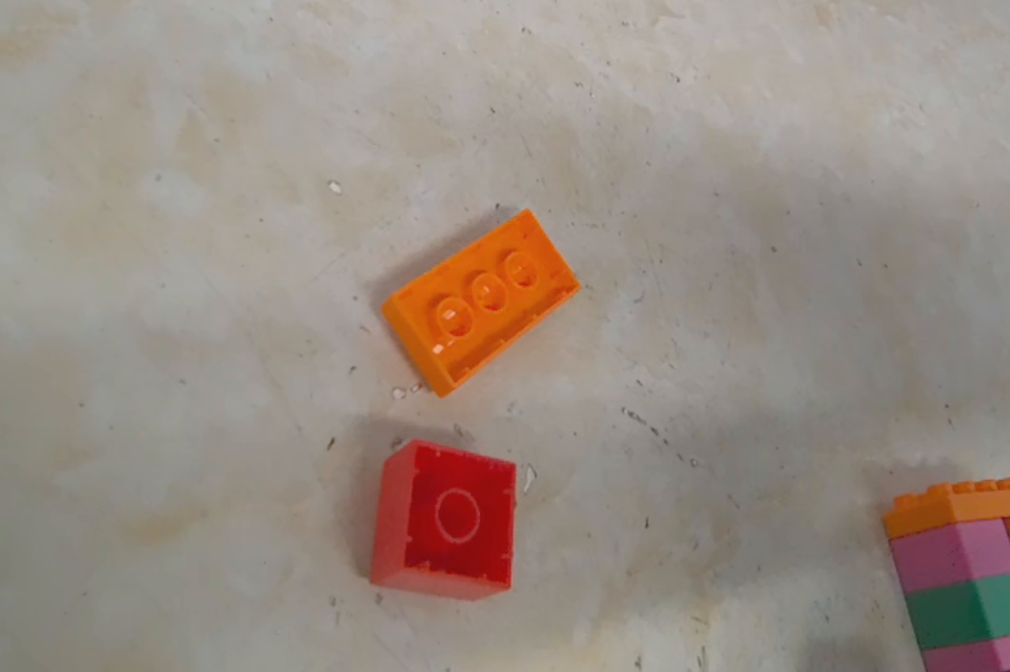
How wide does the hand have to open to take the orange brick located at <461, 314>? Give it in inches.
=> About 1.2 inches.
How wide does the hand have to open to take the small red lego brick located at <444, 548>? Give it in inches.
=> About 1.4 inches.
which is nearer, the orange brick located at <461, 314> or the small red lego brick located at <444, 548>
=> The small red lego brick.
